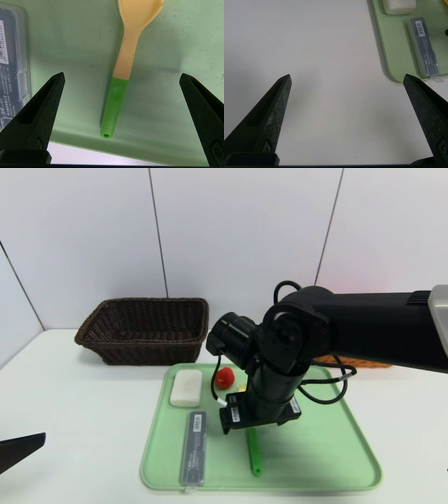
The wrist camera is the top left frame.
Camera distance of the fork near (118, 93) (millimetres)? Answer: 139
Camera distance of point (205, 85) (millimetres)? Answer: 149
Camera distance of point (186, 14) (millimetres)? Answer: 125
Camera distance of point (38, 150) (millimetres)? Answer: 63
